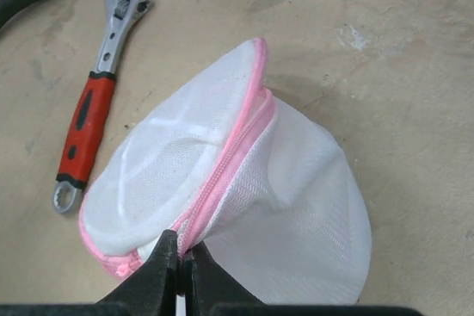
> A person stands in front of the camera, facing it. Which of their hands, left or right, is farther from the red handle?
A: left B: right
A
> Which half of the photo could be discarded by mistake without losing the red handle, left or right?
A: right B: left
A
